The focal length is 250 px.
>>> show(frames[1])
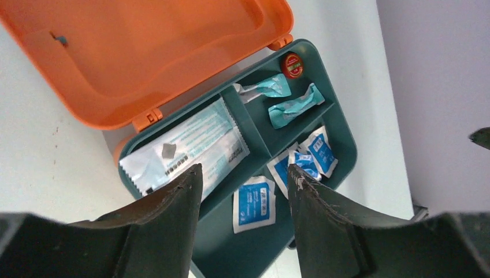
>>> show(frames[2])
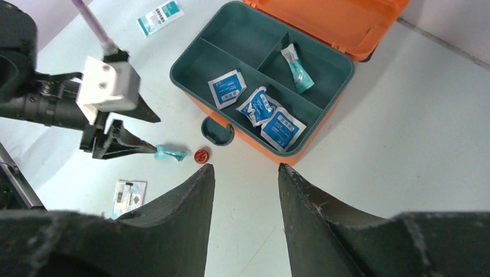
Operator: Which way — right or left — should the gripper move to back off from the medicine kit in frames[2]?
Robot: Left.
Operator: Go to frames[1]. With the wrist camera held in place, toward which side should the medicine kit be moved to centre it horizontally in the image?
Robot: Right.
